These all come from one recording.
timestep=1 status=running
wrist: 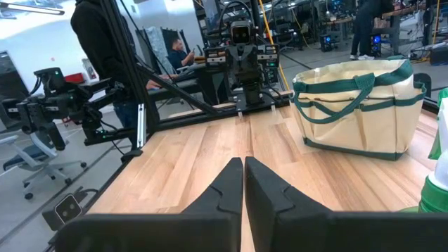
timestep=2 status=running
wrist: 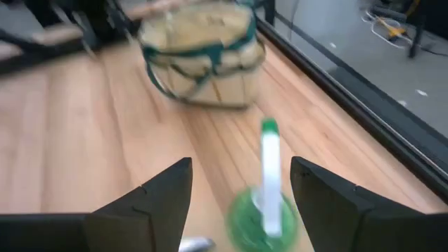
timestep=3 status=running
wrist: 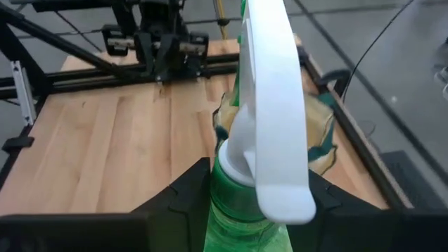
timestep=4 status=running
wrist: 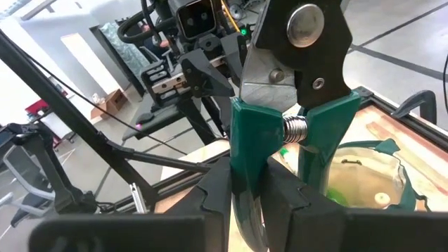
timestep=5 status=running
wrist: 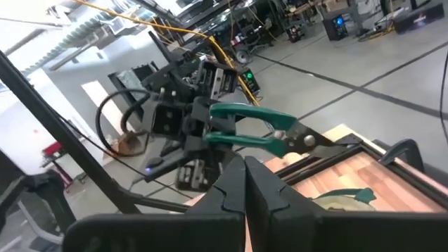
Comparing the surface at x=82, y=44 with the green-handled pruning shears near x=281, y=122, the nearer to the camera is the green-handled pruning shears near x=281, y=122.
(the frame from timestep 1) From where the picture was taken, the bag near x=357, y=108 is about 13.9 inches away.
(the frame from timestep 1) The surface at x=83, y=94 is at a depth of 30.6 inches.
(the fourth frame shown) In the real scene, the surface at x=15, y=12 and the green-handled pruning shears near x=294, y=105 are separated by 225.8 inches, point to point.
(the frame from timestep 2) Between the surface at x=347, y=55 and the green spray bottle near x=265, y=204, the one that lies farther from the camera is the surface at x=347, y=55.
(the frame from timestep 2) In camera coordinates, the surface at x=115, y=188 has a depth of 14.0 inches.
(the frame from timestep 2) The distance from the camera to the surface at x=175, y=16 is 15.6 inches.
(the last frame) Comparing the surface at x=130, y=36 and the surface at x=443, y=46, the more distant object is the surface at x=130, y=36.
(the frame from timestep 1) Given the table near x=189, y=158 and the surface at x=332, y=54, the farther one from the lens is the surface at x=332, y=54.
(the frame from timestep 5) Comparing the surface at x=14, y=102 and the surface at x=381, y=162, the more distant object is the surface at x=14, y=102.
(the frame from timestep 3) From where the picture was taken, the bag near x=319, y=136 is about 13.5 inches away.
